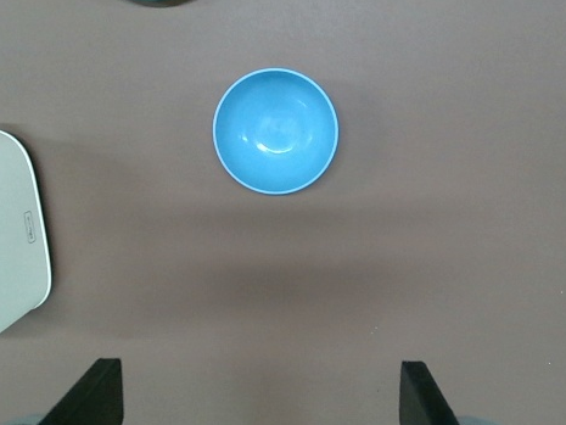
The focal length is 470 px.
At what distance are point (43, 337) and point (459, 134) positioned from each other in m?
0.593

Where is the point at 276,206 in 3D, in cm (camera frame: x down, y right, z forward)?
(-0.8, -0.7, 57.5)

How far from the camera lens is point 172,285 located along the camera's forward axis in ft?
1.999

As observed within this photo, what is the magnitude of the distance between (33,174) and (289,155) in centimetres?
30.7

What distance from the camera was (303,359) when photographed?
2.053 ft

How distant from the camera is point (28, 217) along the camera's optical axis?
0.554m

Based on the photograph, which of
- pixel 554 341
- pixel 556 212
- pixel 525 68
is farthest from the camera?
pixel 554 341

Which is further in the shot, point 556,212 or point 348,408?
point 348,408

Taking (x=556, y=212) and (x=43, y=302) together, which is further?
(x=43, y=302)

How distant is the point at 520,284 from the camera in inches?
22.97

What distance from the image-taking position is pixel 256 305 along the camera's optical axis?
61.0 cm

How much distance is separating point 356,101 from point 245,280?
0.849 feet

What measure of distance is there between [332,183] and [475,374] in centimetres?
31.8

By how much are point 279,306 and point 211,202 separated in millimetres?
158

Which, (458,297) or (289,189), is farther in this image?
(458,297)

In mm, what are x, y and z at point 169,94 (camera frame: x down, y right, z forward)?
(-138, -132, 548)

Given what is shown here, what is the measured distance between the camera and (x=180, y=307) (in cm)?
61.6

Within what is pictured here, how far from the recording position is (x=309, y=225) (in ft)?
1.901

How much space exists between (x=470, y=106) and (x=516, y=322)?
28.1cm

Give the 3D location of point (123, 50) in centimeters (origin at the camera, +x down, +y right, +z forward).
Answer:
(-18.7, -18.4, 53.8)

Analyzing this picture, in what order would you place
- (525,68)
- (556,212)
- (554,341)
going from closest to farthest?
(525,68)
(556,212)
(554,341)

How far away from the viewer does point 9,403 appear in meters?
0.668

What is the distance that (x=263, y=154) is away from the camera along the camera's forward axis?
1.793 feet
